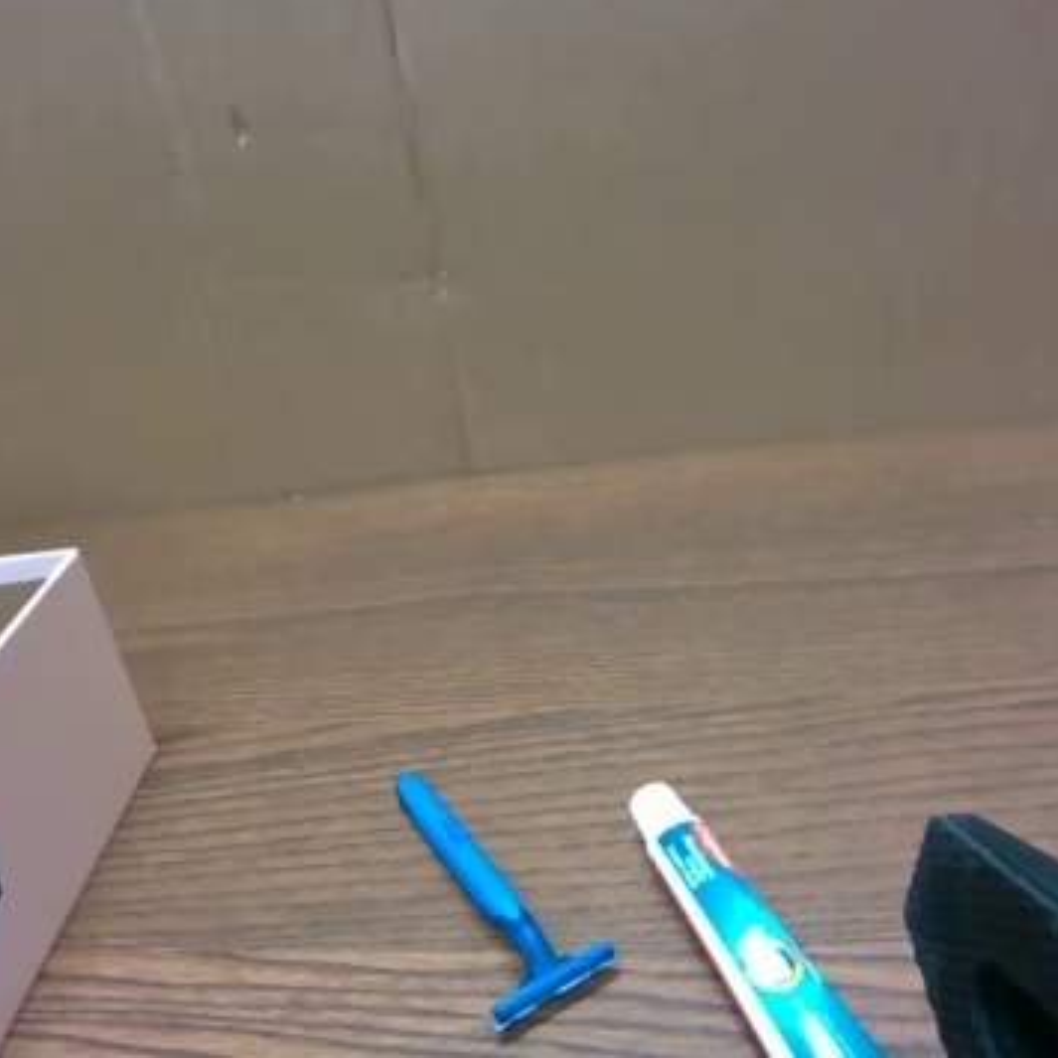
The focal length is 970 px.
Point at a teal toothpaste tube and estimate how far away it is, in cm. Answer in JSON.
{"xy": [794, 1011], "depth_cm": 25.0}
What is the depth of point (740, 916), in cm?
27.6
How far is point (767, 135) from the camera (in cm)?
53.0
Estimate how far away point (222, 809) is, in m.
0.389
